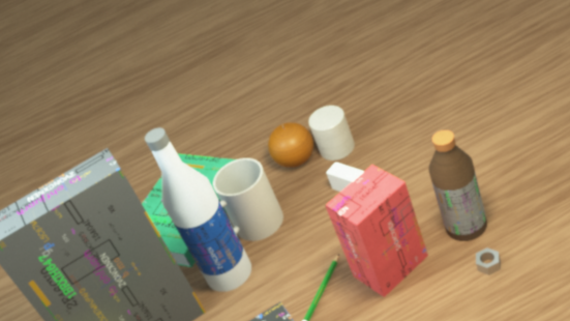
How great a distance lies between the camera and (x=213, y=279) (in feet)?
4.377

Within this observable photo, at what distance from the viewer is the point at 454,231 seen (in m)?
1.266

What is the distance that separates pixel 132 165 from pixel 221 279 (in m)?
0.433

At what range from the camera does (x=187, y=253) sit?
4.592ft

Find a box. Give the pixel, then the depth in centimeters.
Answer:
(378, 229), 117.7 centimeters

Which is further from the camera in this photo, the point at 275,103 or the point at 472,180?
the point at 275,103

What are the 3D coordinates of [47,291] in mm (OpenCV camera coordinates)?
(-325, 179, 1173)

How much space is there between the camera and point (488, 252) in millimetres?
1223

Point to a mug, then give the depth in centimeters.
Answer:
(250, 205), 136.1 centimeters

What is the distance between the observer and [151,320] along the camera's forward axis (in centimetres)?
128.7

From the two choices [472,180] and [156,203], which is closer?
[472,180]

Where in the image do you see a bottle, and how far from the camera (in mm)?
(456, 188), 1202 mm

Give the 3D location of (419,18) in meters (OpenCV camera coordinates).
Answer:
(0.274, -0.290, 1.735)

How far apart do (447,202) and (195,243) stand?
0.376 meters

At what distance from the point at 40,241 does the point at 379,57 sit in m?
0.809

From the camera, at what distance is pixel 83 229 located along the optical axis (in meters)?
1.152

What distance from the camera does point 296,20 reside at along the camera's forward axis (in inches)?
73.91

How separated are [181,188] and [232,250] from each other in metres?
0.147

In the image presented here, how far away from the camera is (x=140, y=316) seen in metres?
1.272
